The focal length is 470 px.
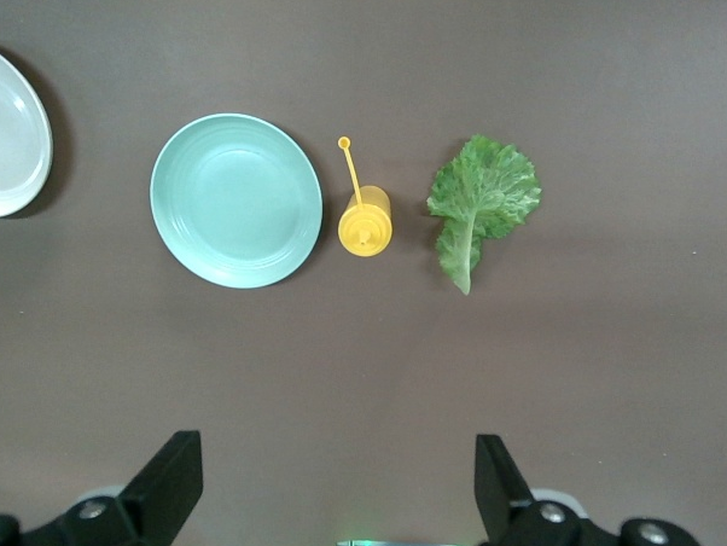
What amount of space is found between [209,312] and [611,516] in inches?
24.66

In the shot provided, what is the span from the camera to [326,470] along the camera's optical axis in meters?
0.66

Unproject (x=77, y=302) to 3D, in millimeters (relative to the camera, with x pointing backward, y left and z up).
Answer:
(-613, 372, -39)

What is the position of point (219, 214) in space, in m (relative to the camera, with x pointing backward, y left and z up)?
(-0.560, 0.172, 0.070)

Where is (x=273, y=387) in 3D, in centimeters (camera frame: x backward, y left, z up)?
(-62.8, 12.0, -15.3)

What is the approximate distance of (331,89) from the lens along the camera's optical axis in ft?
1.69

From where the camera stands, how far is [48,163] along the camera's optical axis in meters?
0.55

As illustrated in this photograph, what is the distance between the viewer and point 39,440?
26.74 inches

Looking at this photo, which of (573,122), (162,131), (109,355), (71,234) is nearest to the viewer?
(573,122)

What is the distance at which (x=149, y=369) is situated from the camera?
24.94 inches

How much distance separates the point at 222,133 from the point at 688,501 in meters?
0.78

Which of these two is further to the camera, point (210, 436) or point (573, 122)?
point (210, 436)

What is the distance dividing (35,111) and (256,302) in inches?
12.88

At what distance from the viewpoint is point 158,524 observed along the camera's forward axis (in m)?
0.12

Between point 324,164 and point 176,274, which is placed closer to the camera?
point 324,164

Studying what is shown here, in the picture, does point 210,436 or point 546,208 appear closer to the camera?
point 546,208

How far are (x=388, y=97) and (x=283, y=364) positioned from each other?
14.01 inches

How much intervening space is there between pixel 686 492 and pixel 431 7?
0.71 m

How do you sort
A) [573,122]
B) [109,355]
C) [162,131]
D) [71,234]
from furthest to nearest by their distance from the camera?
[109,355], [71,234], [162,131], [573,122]

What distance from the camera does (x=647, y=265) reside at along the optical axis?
546 mm

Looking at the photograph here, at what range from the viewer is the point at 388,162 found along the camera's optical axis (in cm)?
53.4

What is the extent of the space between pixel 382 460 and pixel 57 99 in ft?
1.99

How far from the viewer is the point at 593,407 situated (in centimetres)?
60.4
